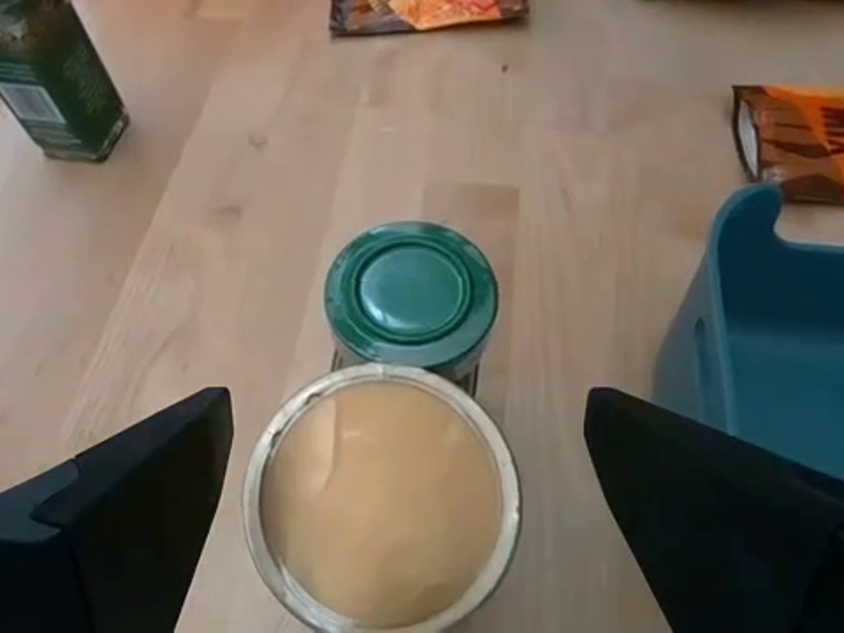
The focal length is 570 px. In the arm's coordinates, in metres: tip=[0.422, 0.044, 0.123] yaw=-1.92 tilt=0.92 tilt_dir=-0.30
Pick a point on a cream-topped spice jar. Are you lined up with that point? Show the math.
Cream-topped spice jar: pixel (382, 502)
Going straight down, the gripper lands at: (406, 449)
Offset right in the picture ≈ -0.005 m
Offset up in the picture ≈ -0.012 m
Picture right, in the arm's axes = (cos(yaw), sin(yaw)) = (cos(-1.92), sin(-1.92)) = (-0.342, -0.940)
Picture up, in the arm's axes = (-sin(yaw), cos(yaw)) = (0.940, -0.342)
Move = offset right × picture right + offset up × picture up = -0.005 × (-0.342, -0.940) + (-0.012) × (0.940, -0.342) = (-0.010, 0.009) m
Goal = tip + move = (0.422, 0.044) + (-0.010, 0.009) = (0.412, 0.053) m
Length of the move = √((-0.010)² + 0.009²) = 0.013 m
Lined up (within 0.02 m)? 0.013 < 0.02, so yes
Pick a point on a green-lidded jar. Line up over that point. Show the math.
Green-lidded jar: pixel (410, 294)
Going straight down, the gripper lands at: (406, 449)
Offset right in the picture ≈ 0.003 m
Offset up in the picture ≈ 0.041 m
Picture right, in the arm's axes = (cos(yaw), sin(yaw)) = (cos(-1.92), sin(-1.92)) = (-0.342, -0.940)
Picture up, in the arm's axes = (-sin(yaw), cos(yaw)) = (0.940, -0.342)
Move = offset right × picture right + offset up × picture up = 0.003 × (-0.342, -0.940) + 0.041 × (0.940, -0.342) = (0.038, -0.017) m
Goal = tip + move = (0.422, 0.044) + (0.038, -0.017) = (0.460, 0.027) m
Length of the move = √(0.038² + (-0.017)²) = 0.042 m
Already lined up (within 0.02 m)? 0.042 ≥ 0.02, so no
